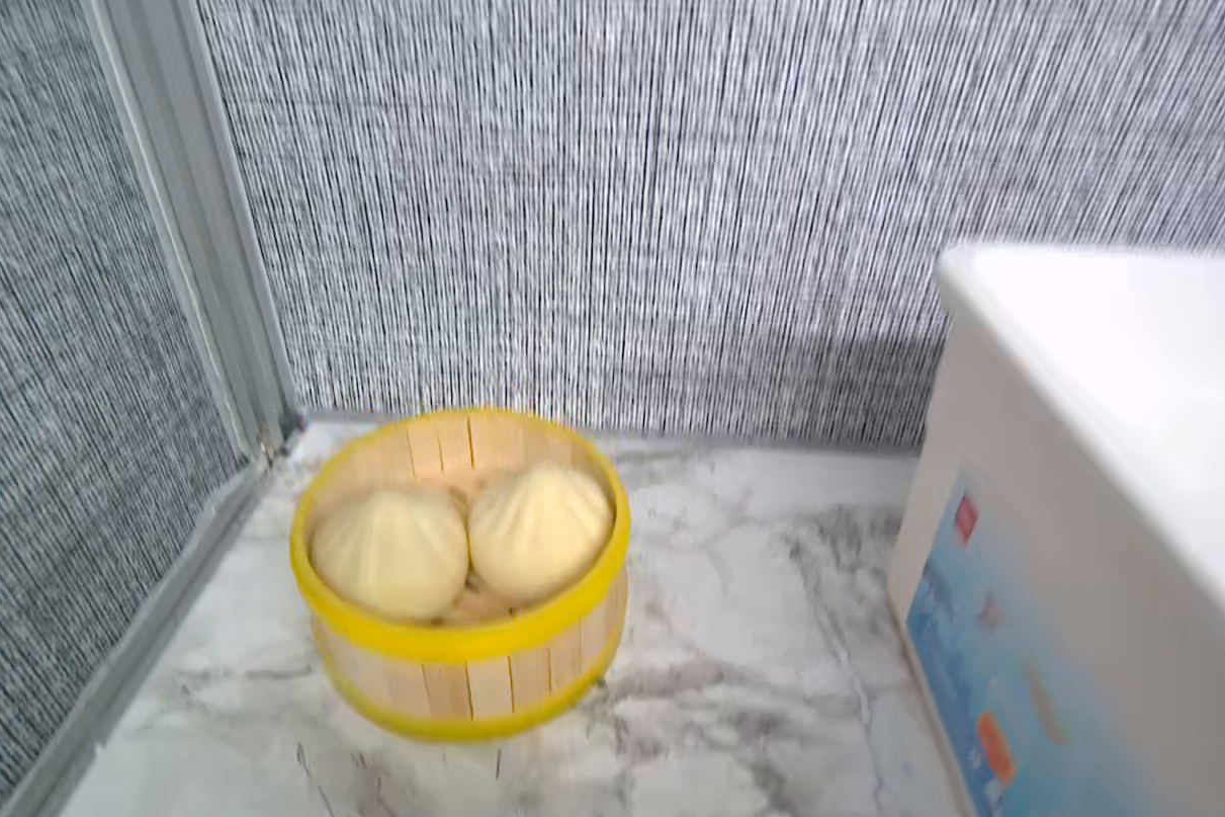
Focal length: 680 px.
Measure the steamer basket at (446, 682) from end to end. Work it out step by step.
Physical size ≈ 17.2 cm
Edges: (460, 411), (460, 741)
Apparent size = 741 − 411 = 330 px
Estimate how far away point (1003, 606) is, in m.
0.250
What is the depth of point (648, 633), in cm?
35.7
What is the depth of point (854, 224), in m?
0.444
